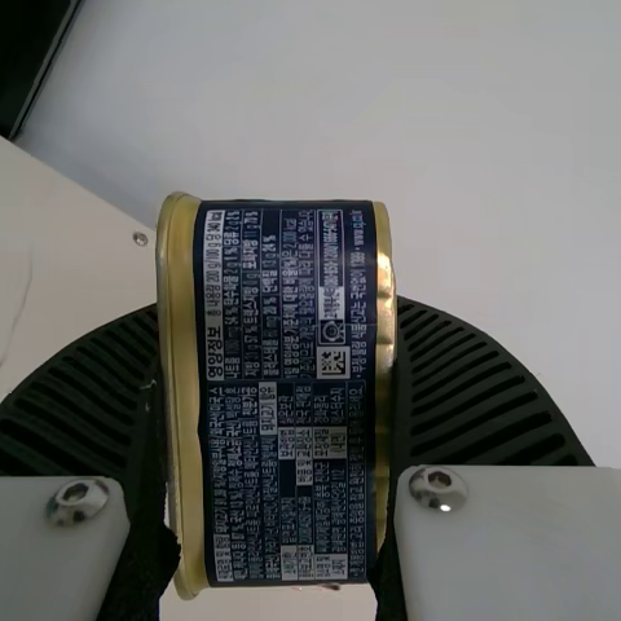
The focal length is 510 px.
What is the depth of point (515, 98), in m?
0.400
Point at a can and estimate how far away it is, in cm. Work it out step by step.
Pixel: (285, 403)
Endpoints: (272, 201), (291, 583)
Apparent span = sqrt((291 - 272)^2 + (583 - 201)^2) = 382 px
Actual span: about 8.3 cm
Distance from the camera = focal length * actual span / apparent span = 510 * 8.3 / 382 = 11.1 cm
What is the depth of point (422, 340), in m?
0.112
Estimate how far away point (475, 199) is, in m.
0.461
